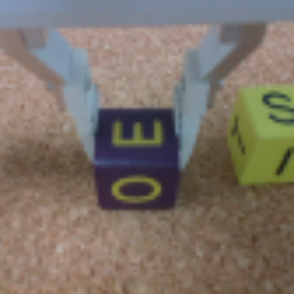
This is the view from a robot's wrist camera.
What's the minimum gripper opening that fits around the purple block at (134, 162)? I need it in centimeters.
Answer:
3 cm.
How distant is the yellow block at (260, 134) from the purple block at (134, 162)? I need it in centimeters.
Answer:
6 cm.
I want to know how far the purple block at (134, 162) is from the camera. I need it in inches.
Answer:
6 in.
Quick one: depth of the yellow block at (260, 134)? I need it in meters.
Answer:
0.16 m.
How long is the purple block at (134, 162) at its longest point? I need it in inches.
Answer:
2 in.
